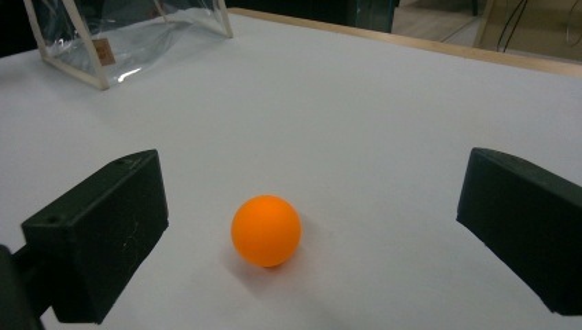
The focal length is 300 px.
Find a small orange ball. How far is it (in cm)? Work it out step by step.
Location: (266, 230)
Edges: (266, 195), (266, 267)
Apparent size = 267 − 195 = 72 px
Real size ≈ 3.9 cm
Depth = focal length × real size / apparent size = 300 × 3.9 / 72 = 16.2 cm
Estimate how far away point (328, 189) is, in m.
0.22
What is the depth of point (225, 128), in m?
0.29
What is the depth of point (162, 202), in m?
0.09
